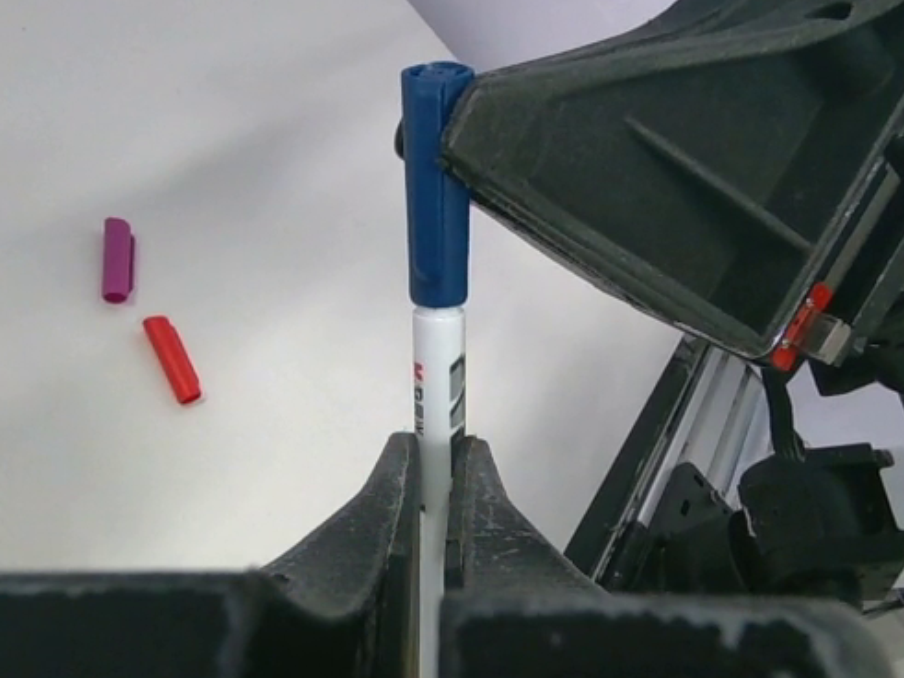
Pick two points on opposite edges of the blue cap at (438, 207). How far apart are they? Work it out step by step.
Real span ≈ 4.1 cm
Edges: (438, 63), (438, 306)
Span in the image = 306 - 63 = 243 px
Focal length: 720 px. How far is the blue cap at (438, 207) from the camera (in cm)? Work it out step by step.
Depth = focal length · real span / span in the image = 720 · 4.1 / 243 = 12.1 cm
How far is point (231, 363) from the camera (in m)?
0.351
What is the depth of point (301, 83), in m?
0.482
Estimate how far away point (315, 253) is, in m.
0.419
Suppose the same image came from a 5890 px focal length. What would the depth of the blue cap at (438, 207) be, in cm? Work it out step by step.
Depth = focal length · real span / span in the image = 5890 · 4.1 / 243 = 99.4 cm
